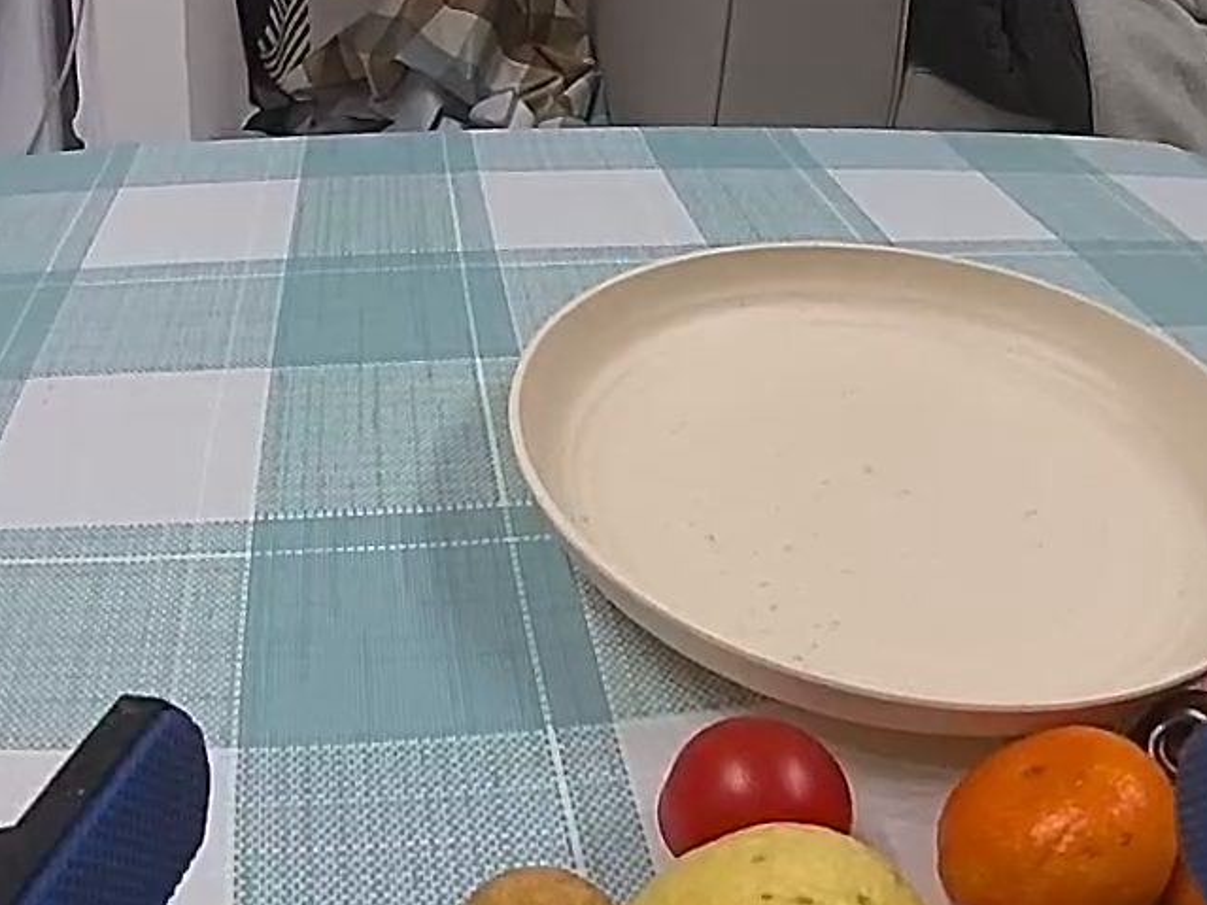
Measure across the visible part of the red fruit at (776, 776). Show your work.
Physical span ≈ 2.9 cm
Edge pixels: (662, 791), (841, 768)
Apparent span = √((841 - 662)² + (791 - 768)²) = 180 px
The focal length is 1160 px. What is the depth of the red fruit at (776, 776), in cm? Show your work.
Depth = focal length · physical span / apparent span = 1160 · 2.9 / 180 = 18.7 cm
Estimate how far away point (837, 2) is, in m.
1.011
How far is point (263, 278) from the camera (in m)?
0.370
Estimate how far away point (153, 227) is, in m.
0.398
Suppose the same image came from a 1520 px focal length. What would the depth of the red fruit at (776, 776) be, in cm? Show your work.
Depth = focal length · physical span / apparent span = 1520 · 2.9 / 180 = 24.5 cm
